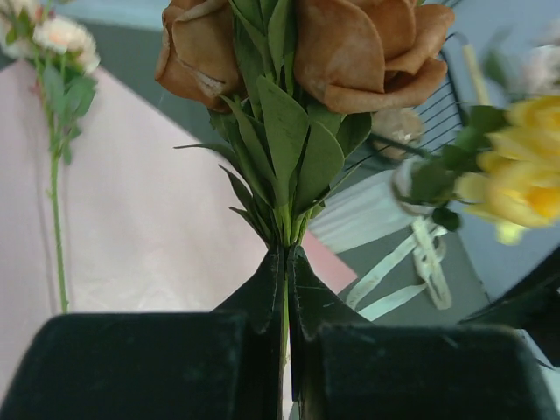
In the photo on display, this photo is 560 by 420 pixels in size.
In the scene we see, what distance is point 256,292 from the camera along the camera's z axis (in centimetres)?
9.2

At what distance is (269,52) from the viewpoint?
10.7 centimetres

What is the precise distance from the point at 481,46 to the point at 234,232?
0.697 meters

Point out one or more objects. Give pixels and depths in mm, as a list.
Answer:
- rust-orange rose spray (350, 45): 98 mm
- pale spray (57, 39): 417 mm

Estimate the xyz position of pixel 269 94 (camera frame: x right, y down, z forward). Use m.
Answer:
(-0.005, -0.038, 0.111)

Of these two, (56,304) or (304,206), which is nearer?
(304,206)

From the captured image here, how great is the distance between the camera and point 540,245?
0.730 m

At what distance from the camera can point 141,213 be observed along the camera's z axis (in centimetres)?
45.5

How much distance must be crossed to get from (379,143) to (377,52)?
64.9 cm

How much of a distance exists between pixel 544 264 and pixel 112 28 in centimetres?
63.8

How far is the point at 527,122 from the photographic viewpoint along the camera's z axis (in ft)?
0.630

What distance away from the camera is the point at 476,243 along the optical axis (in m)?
0.829

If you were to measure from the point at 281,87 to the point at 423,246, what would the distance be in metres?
0.686

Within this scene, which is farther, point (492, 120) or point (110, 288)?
point (110, 288)

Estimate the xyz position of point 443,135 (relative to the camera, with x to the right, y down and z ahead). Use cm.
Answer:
(40.2, -19.1, 86.0)

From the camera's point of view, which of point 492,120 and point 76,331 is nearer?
point 76,331

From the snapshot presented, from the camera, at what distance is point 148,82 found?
1.732ft

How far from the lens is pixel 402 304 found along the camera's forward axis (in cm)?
64.4
